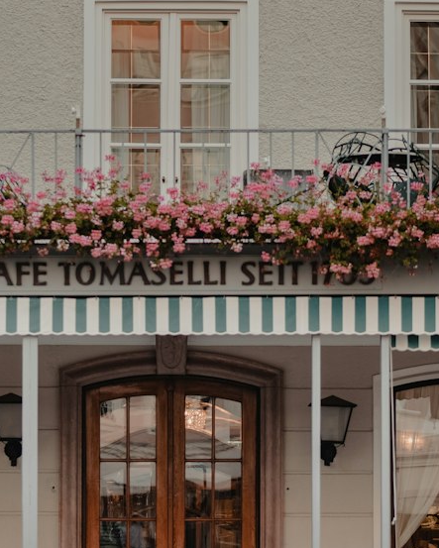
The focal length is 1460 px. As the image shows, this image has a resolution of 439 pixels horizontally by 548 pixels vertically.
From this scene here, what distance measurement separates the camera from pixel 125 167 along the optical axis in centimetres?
1200

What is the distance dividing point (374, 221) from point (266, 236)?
0.75 m

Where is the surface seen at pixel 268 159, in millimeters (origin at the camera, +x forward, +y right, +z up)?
(11965, 400, 945)

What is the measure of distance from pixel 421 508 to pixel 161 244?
361 centimetres

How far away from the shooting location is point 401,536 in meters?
12.2

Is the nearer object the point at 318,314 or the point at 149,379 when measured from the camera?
the point at 318,314

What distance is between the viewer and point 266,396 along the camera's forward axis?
12092mm

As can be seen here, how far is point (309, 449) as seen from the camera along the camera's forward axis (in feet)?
39.6

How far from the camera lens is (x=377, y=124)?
39.5ft

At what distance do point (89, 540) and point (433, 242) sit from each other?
13.3 feet

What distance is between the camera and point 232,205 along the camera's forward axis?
10210 millimetres

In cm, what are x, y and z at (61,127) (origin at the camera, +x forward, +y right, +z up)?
(1190, -129, 120)

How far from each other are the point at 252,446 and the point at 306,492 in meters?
0.58

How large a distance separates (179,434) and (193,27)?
339 cm

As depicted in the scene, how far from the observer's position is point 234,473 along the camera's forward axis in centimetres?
1224

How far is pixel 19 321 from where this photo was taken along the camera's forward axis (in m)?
10.3

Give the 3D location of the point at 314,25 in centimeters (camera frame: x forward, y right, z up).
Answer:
(1198, 79, 206)

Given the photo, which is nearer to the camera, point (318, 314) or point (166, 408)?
point (318, 314)

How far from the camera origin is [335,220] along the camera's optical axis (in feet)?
33.1

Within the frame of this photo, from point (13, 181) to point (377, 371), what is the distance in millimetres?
3508

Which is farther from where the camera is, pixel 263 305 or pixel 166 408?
pixel 166 408
